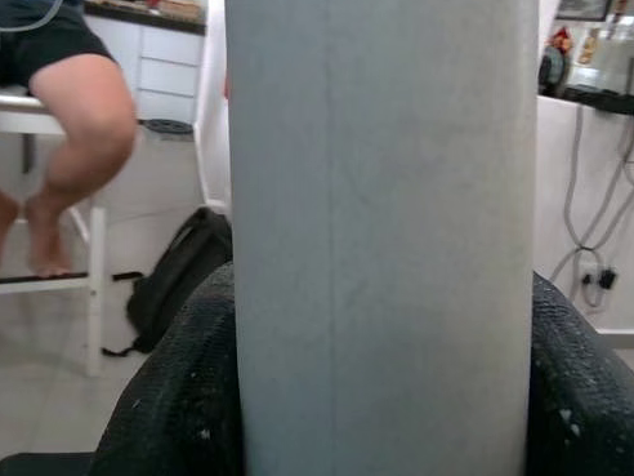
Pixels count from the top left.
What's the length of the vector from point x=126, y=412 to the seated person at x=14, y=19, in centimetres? 112 centimetres.
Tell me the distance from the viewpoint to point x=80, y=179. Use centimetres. 97 centimetres.
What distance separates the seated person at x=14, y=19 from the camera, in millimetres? 947 millimetres.
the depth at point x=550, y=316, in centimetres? 7 centimetres.
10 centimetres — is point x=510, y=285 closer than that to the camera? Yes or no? Yes.
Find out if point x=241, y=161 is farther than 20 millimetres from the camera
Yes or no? Yes.
